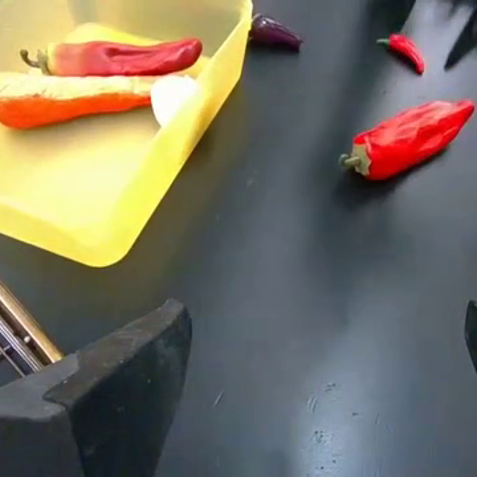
Prompt: If the carrot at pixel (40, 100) were shoved to the left across the picture, would it head toward the edge or the middle?
Response: the edge

Prompt: Which direction, right or left, would a camera pan that heads away from the carrot?
Response: right

Prompt: Knock the dark red pepper at pixel (416, 133) into the chili at pixel (96, 58): which way does the chili at pixel (96, 58) go on camera, left or right?
Response: left

Prompt: In the image, which direction should the chili at pixel (96, 58) be nudged to increase its distance from the dark red pepper at pixel (416, 133), right or left?
Response: left

